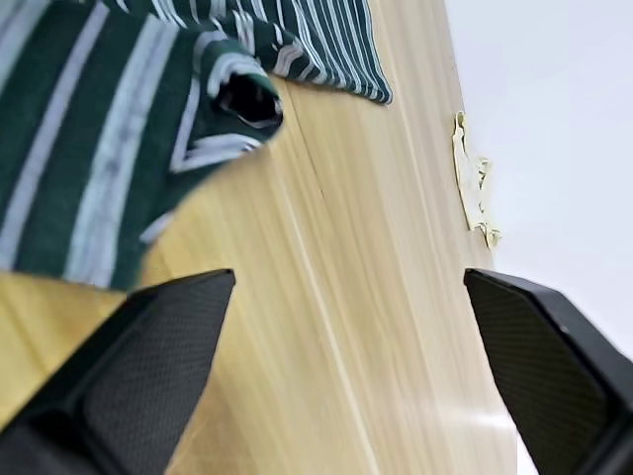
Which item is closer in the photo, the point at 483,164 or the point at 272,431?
the point at 272,431

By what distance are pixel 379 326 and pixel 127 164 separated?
0.705 ft

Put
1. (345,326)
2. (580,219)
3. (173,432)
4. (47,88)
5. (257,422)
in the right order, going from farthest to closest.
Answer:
(580,219), (345,326), (257,422), (47,88), (173,432)

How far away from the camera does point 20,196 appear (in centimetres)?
9.2

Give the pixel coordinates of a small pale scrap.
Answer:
(476,183)

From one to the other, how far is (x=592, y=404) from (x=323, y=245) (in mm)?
173

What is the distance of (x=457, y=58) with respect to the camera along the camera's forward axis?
1.996ft

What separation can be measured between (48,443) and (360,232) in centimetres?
22.9

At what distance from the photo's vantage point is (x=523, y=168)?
597mm

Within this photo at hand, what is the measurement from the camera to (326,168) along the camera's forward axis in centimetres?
22.7

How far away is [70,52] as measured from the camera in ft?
0.340

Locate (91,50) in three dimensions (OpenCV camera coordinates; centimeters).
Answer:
(-8.5, -7.4, 10.8)

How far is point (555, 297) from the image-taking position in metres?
0.066

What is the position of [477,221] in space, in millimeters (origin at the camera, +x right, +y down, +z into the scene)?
(324, -71, 633)

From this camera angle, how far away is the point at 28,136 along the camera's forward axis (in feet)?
0.309

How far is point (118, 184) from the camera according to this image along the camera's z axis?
0.370ft

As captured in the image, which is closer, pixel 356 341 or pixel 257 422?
pixel 257 422

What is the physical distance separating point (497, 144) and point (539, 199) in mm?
137
